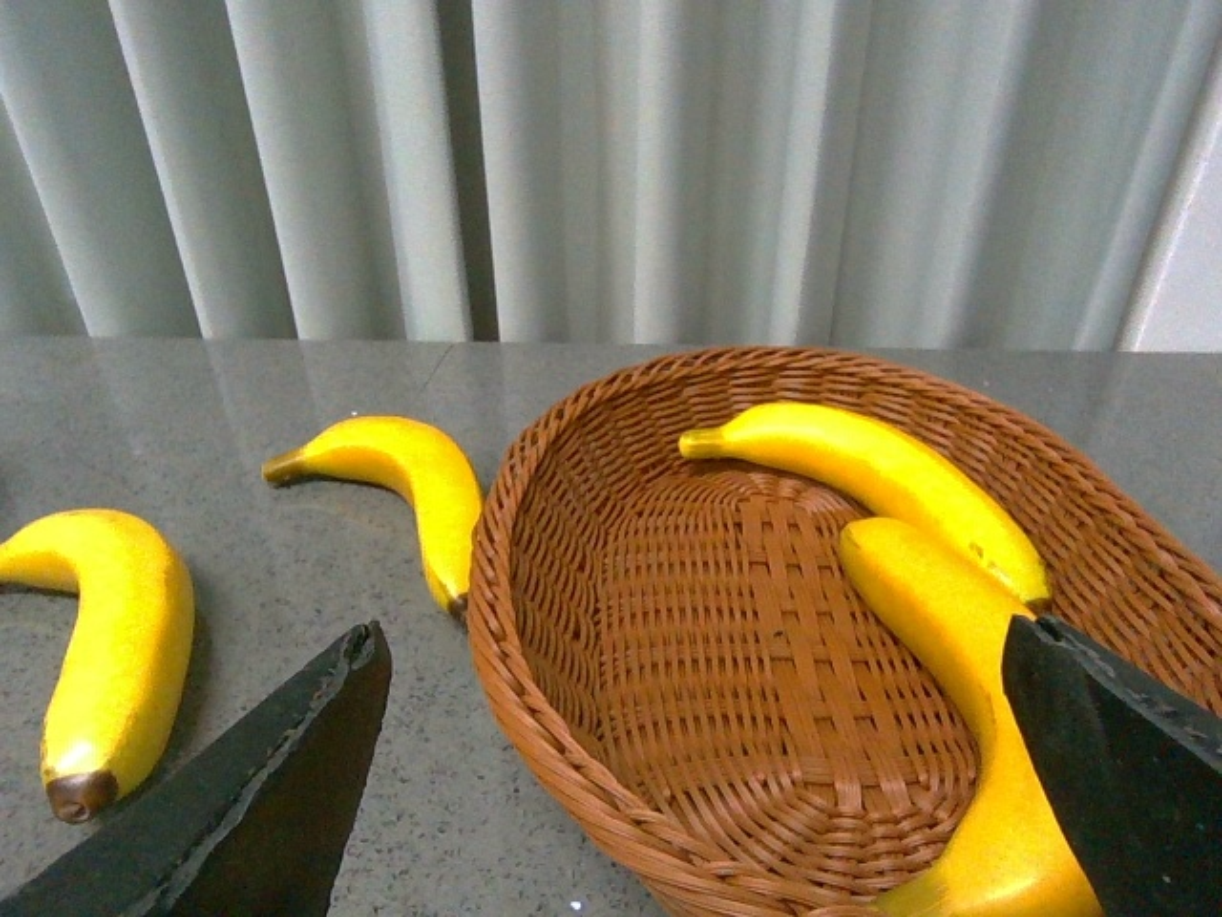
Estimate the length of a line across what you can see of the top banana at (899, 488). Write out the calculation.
True span ≈ 15.8 cm
Edge pixels: (734, 418), (1031, 545)
Span in pixels = sqrt((1031 - 734)^2 + (545 - 418)^2) = 323 px
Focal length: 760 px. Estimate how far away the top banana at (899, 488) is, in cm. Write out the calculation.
Distance from the camera = focal length * true span / span in pixels = 760 * 15.8 / 323 = 37.2 cm
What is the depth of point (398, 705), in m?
0.297
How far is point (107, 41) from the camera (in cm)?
54.8
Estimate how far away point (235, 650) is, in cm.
32.4
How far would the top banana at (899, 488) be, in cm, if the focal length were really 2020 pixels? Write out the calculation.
Distance from the camera = focal length * true span / span in pixels = 2020 * 15.8 / 323 = 98.8 cm
